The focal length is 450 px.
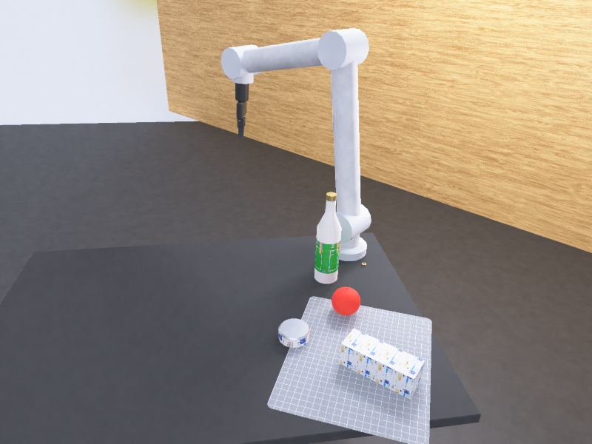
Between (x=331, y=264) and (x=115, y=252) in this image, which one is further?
(x=115, y=252)

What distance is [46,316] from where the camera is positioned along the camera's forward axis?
128.4cm

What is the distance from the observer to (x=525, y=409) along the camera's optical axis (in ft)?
6.176

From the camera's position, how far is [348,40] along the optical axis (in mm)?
1278

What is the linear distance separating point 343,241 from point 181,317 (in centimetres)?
58.7

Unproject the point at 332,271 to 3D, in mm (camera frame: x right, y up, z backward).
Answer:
(117, -159, -1433)

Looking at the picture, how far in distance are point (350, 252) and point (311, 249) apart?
0.494 feet

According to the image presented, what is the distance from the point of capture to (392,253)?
9.561 ft

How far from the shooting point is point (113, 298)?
1.360m

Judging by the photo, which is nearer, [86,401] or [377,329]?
[86,401]

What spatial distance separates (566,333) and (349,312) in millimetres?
1618

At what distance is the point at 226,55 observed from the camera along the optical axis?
63.32 inches

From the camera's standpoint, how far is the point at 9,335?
1213mm

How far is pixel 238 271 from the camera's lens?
150.0 centimetres

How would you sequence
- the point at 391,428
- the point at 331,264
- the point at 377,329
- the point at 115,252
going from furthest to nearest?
the point at 115,252 > the point at 331,264 > the point at 377,329 > the point at 391,428

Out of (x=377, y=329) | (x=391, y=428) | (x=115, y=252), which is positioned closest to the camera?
(x=391, y=428)

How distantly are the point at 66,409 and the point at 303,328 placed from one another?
0.589m

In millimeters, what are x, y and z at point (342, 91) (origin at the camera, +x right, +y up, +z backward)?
(141, 392, -1351)

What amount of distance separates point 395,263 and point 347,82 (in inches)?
66.52

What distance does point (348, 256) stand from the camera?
1553 millimetres

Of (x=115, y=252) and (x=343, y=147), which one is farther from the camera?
(x=115, y=252)

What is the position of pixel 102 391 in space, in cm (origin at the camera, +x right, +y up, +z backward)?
(-45.5, -40.0, -106.0)

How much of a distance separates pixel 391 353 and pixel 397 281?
0.406 metres
